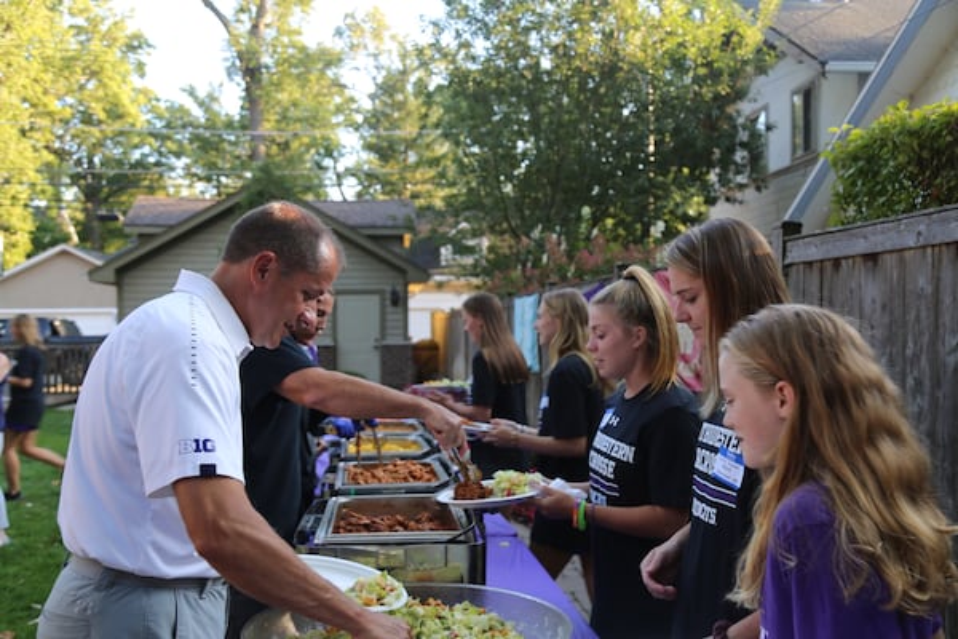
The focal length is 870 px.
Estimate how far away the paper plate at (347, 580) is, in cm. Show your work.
Endpoints: (306, 554), (394, 609)
Real size ≈ 29.4 cm
Size in pixels = √((394 - 306)² + (609 - 554)²) = 104 px
Distance from the camera = focal length × real size / size in pixels = 870 × 29.4 / 104 = 245.9 cm
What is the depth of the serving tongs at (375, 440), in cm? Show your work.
Endpoints: (375, 419), (377, 459)
Real size ≈ 22.0 cm
Size in pixels = √((377 - 375)² + (459 - 419)²) = 40 px
Distance from the camera = focal length × real size / size in pixels = 870 × 22.0 / 40 = 478.5 cm
